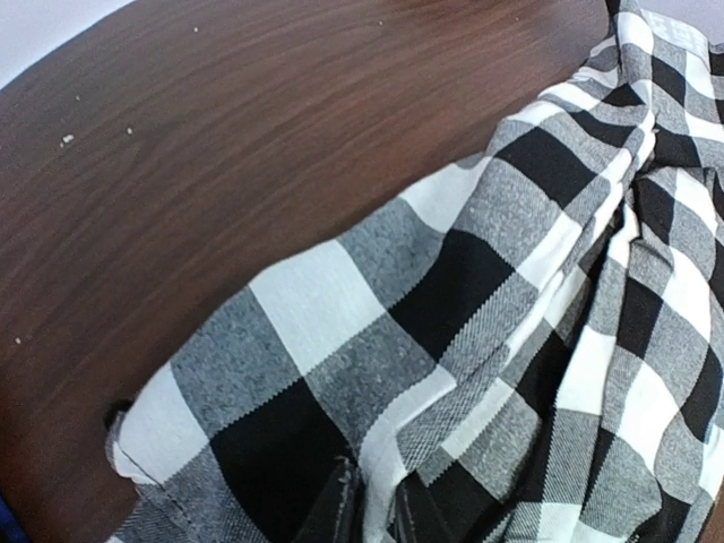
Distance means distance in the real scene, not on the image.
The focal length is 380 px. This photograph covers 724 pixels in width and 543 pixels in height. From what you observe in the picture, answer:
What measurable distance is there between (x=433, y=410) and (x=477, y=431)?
0.127 ft

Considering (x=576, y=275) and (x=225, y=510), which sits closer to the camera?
(x=225, y=510)

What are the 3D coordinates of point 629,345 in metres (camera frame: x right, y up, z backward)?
(0.119, -0.029, -0.147)

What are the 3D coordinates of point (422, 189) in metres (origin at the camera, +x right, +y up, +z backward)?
(0.025, 0.046, -0.182)

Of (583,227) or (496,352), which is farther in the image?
(583,227)

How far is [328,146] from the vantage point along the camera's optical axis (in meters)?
0.20

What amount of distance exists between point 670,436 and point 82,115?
0.41 metres

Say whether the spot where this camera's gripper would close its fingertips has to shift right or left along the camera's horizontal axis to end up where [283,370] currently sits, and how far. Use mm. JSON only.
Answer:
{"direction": "left", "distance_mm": 35}

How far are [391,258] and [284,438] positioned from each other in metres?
0.09

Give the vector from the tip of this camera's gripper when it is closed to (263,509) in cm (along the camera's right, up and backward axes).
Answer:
(-4.0, -2.9, -2.4)

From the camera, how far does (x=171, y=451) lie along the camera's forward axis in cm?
12.3

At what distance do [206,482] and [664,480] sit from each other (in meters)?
0.20

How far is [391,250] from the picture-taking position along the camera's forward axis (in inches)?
6.48

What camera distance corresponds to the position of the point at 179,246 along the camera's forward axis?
0.17m

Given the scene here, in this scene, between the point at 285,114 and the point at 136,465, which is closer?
the point at 136,465

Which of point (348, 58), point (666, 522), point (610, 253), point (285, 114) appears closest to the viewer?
point (666, 522)

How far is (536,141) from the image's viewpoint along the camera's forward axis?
6.78 inches

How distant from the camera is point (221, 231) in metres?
0.17

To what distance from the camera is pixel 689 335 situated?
14.5 cm

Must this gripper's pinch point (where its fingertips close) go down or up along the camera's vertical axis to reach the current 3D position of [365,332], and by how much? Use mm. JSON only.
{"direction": "up", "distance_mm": 34}

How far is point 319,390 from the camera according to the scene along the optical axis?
13.8cm

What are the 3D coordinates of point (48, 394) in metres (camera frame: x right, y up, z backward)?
(-0.158, -0.054, -0.134)

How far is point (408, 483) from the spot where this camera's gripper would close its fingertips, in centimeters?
1.7

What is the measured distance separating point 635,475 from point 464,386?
0.304ft

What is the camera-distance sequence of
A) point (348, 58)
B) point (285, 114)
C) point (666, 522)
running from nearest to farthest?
point (666, 522) → point (285, 114) → point (348, 58)

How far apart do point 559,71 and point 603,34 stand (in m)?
0.16

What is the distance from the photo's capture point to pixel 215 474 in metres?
0.12
